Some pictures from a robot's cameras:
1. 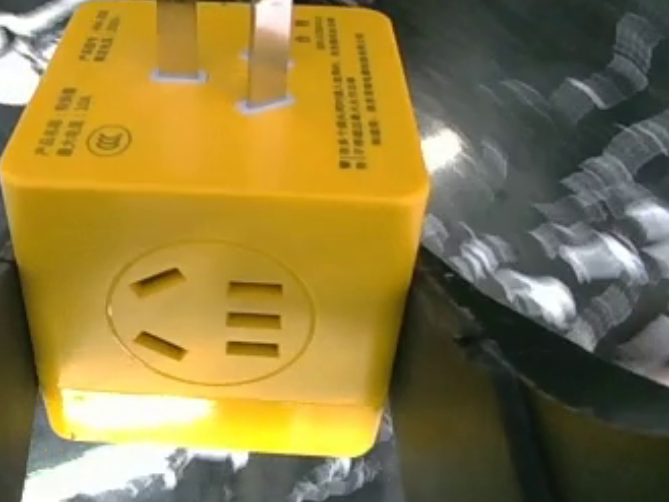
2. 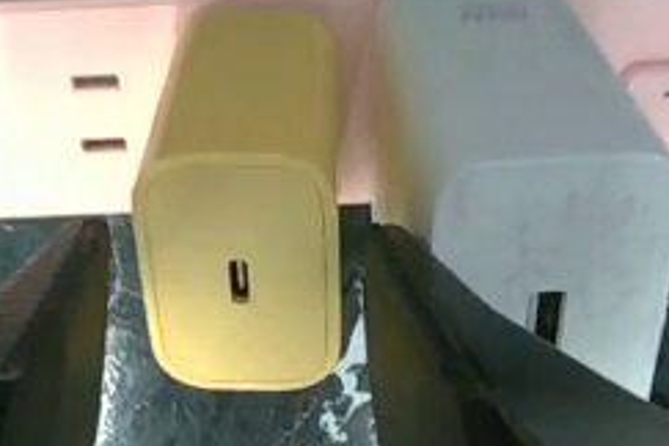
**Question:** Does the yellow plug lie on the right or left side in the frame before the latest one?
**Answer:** left

